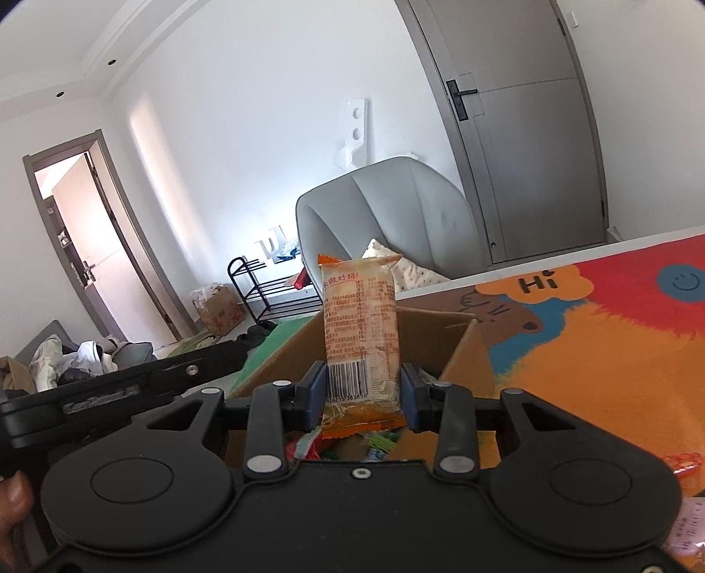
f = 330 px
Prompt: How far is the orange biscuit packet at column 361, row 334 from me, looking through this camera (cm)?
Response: 14.5 centimeters

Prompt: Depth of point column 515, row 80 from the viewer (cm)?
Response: 135.6 centimeters

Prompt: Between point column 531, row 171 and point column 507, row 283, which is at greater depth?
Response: Point column 531, row 171

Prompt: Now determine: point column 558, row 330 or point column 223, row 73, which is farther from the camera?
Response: Point column 223, row 73

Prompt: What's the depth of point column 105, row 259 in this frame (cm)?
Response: 238.6 centimeters

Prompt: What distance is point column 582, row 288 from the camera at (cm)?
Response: 35.5 centimeters

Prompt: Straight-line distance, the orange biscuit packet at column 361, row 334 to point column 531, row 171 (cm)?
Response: 186.8 centimeters

